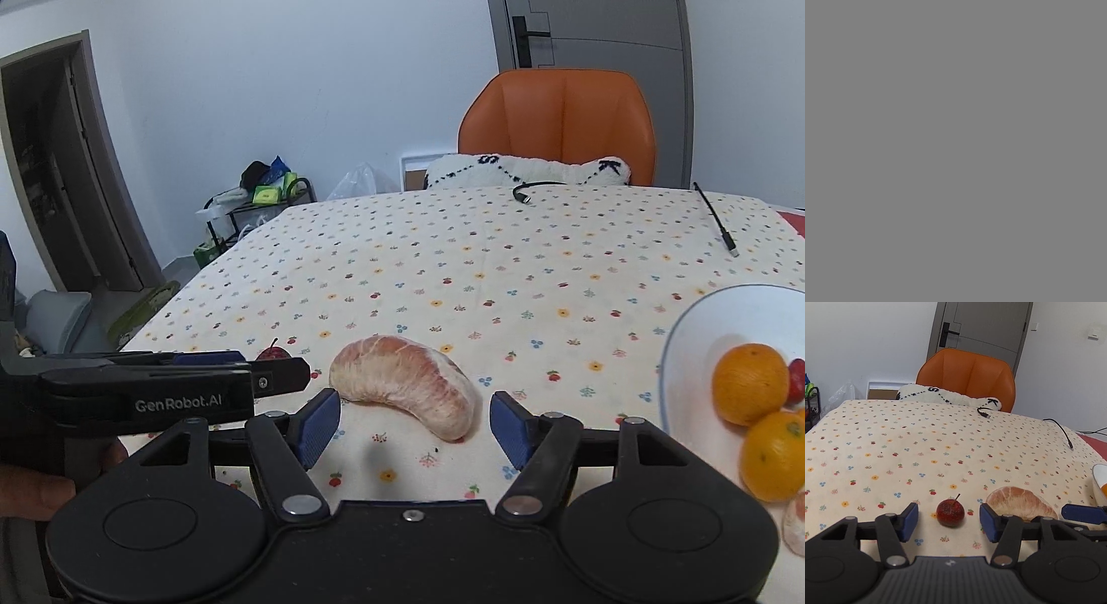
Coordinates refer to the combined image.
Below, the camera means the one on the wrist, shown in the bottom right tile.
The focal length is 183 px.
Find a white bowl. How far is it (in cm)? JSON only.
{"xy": [1103, 473], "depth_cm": 26.0}
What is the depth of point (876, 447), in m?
0.241
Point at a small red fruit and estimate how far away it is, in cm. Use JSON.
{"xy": [951, 513], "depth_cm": 15.4}
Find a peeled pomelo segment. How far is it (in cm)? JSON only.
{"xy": [1019, 503], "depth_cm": 18.0}
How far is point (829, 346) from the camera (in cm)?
108.7
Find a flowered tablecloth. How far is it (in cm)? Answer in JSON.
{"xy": [903, 452], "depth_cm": 24.5}
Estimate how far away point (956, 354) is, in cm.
81.0
